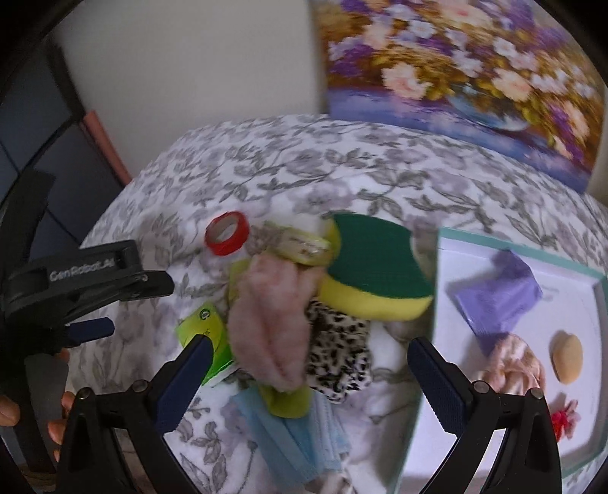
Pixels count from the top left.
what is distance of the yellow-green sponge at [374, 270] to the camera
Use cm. 14.8 cm.
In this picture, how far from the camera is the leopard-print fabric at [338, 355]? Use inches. About 5.3 in from the camera.
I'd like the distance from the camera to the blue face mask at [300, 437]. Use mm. It's roughly 130 mm from the lens.
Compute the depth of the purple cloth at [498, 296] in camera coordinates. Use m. It's 0.146 m away.
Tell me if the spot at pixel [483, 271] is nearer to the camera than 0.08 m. No.
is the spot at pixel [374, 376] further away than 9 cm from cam Yes.
